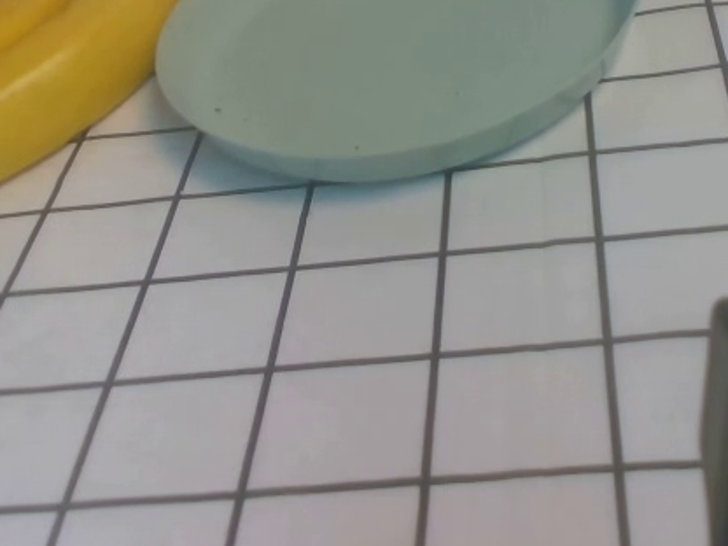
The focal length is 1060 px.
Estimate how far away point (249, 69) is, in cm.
43.3
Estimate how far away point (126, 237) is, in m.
0.373
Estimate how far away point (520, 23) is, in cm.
42.5
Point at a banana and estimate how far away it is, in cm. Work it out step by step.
Location: (49, 86)
Edges: (9, 46), (80, 130)
Size in the image = sqrt((80 - 9)^2 + (130 - 46)^2) = 110 px
Actual size: about 4.0 cm
Depth = focal length * actual size / size in the image = 1060 * 4.0 / 110 = 38.5 cm
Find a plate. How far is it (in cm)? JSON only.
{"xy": [399, 34], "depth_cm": 43.5}
